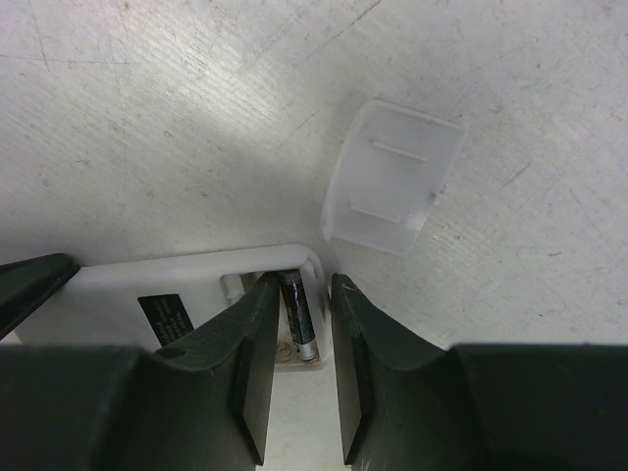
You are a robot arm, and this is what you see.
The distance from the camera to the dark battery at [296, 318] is 14.8 centimetres.
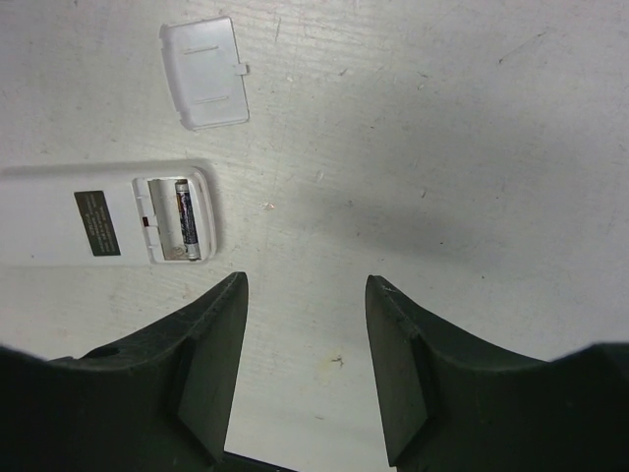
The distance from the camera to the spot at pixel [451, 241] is 20.6 centimetres.
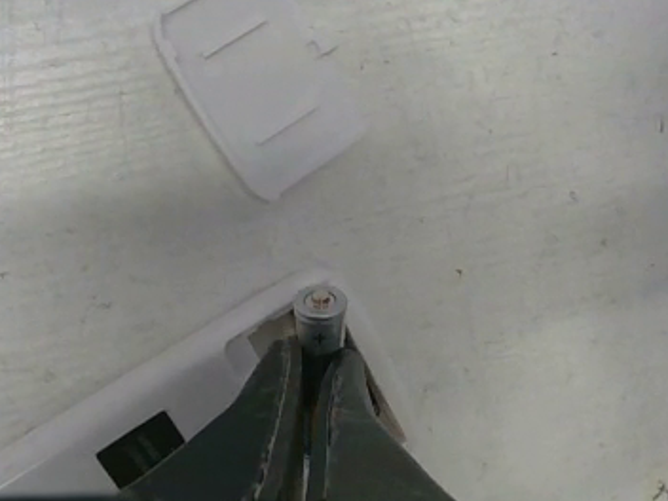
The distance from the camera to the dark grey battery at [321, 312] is 13.7 centimetres.
